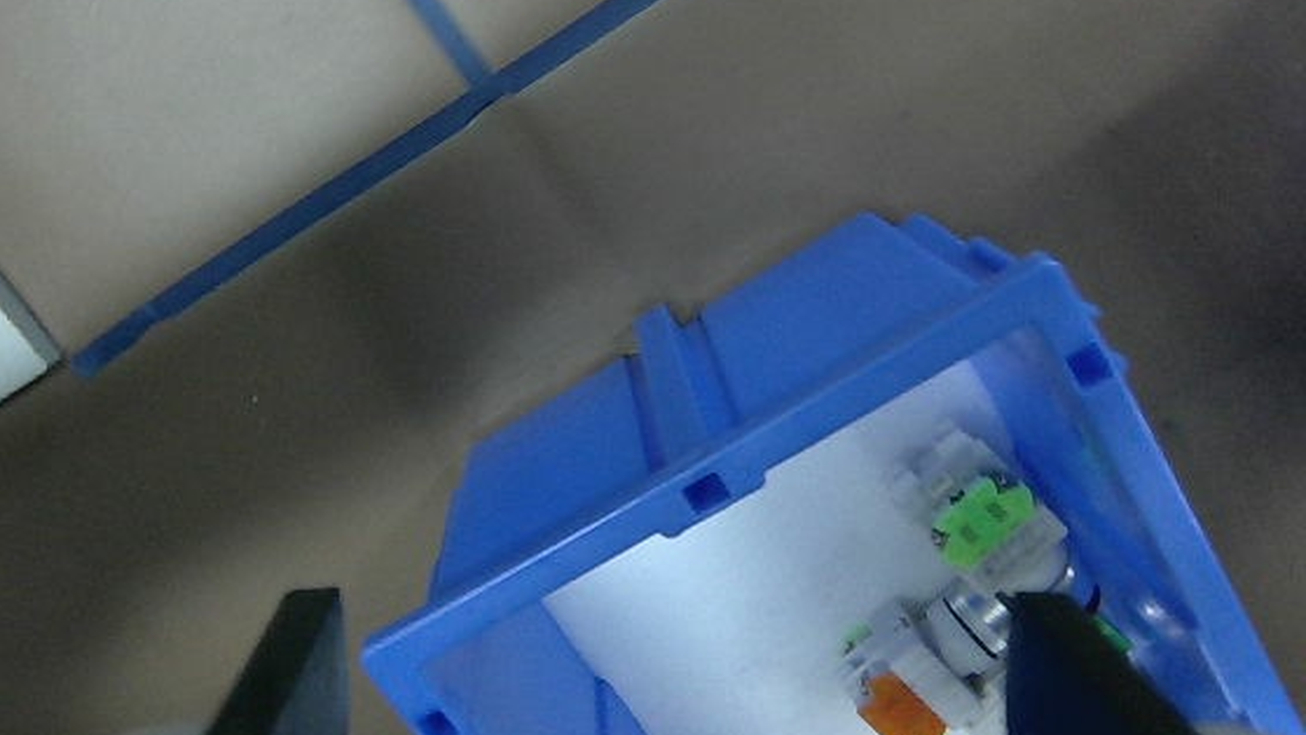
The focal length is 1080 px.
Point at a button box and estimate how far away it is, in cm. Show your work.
Position in the image: (745, 476)
Endpoints: (424, 607), (1169, 465)
Size in pixels = √((1169 − 424)² + (607 − 465)²) = 758 px
Real size ≈ 19.0 cm
Depth = focal length × real size / size in pixels = 1080 × 19.0 / 758 = 27.1 cm
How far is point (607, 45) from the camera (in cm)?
37.6
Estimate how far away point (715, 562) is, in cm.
41.0
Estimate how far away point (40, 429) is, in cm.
41.1
